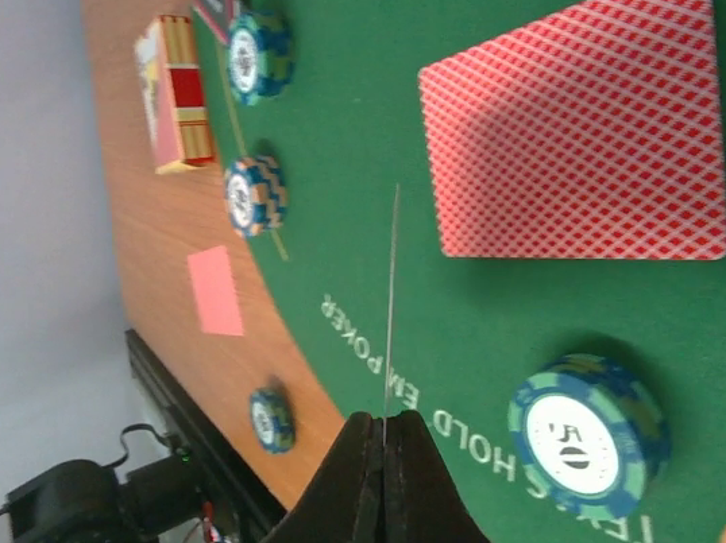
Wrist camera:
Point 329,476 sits 7.2cm from the camera.
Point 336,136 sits 22.0cm from the camera.
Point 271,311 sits 31.4cm from the camera.
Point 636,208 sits 12.3cm from the camera.
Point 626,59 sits 11.7cm from the camera.
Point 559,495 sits 6.3cm from the camera.
